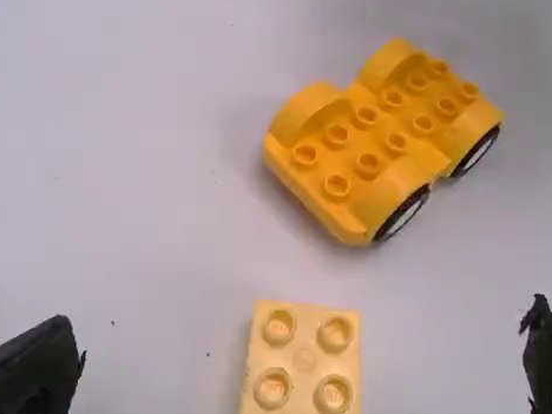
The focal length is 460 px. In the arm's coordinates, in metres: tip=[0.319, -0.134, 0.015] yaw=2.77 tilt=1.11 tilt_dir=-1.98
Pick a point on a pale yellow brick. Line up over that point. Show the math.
Pale yellow brick: pixel (302, 362)
Spot straight below the gripper: (291, 379)
Error right in the picture ≈ 0.004 m
Error up in the picture ≈ 0.005 m
Picture right, in the arm's axes = (cos(yaw), sin(yaw)) = (cos(2.77), sin(2.77)) = (-0.932, 0.363)
Picture up, in the arm's axes = (-sin(yaw), cos(yaw)) = (-0.363, -0.932)
Move = error right × picture right + error up × picture up = 0.004 × (-0.932, 0.363) + 0.005 × (-0.363, -0.932) = (-0.006, -0.003) m
Goal = tip + move = (0.319, -0.134) + (-0.006, -0.003) = (0.313, -0.137) m
Distance to move = √((-0.006)² + (-0.003)²) = 0.007 m
Lined up already (within 0.02 m)? 0.007 < 0.02, so yes
